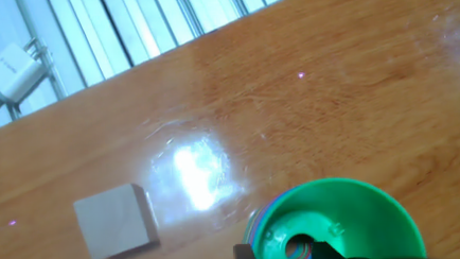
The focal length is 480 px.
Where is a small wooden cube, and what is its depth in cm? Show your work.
Position in the image: (113, 212)
Opposite edges: (106, 191), (126, 250)
Apparent size = √((126 - 106)² + (250 - 191)²) = 62 px
True size ≈ 4.7 cm
Distance = focal length × true size / apparent size = 480 × 4.7 / 62 = 36.4 cm
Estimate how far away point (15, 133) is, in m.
0.432
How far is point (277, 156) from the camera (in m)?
0.418
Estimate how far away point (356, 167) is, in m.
0.413
